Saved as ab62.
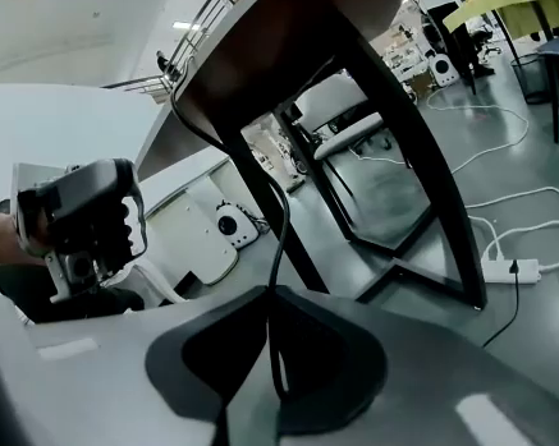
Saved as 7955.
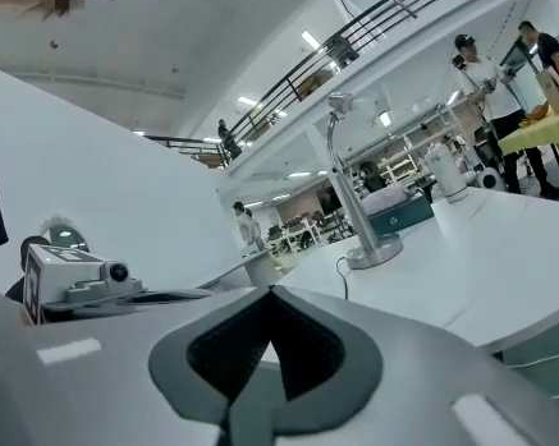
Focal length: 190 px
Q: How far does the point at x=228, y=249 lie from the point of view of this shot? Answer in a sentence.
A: The estimated depth of the point at x=228, y=249 from the camera is 2.239 m.
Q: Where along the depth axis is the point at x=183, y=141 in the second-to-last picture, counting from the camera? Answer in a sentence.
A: The point at x=183, y=141 in the second-to-last picture lies at roughly 0.374 m from the camera.
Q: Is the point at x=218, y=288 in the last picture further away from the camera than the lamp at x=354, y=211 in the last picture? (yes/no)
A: yes
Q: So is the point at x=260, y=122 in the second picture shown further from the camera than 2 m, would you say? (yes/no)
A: yes
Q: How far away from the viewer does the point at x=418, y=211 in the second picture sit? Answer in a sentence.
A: The point at x=418, y=211 in the second picture is at a depth of 0.522 m.
